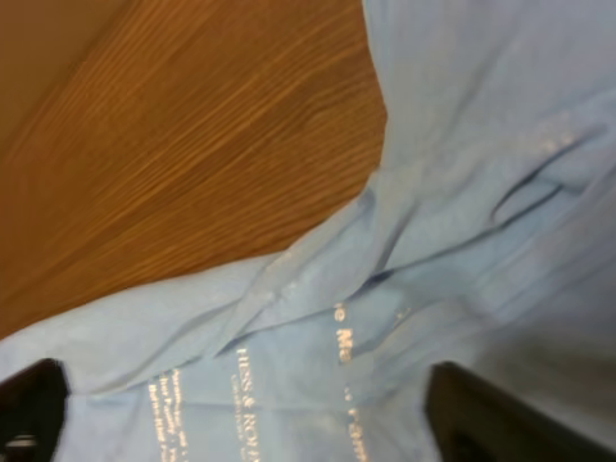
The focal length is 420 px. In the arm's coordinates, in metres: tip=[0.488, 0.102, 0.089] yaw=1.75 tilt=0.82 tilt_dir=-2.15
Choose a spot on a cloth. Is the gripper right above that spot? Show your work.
Cloth: at (257, 359)
Going straight down, the gripper lands at: (389, 334)
Gap right in the picture ≈ -0.069 m
Gap up in the picture ≈ -0.019 m
Picture right, in the arm's axes = (cos(yaw), sin(yaw)) = (cos(1.75), sin(1.75)) = (-0.178, 0.984)
Picture up, in the arm's axes = (-sin(yaw), cos(yaw)) = (-0.984, -0.178)
Move = gap right × picture right + gap up × picture up = -0.069 × (-0.178, 0.984) + (-0.019) × (-0.984, -0.178) = (0.031, -0.065) m
New position = tip + move = (0.488, 0.102) + (0.031, -0.065) = (0.519, 0.037) m
Distance to move = √(0.031² + (-0.065)²) = 0.072 m
Lined up (within 0.02 m)? 0.072 ≥ 0.02, so no
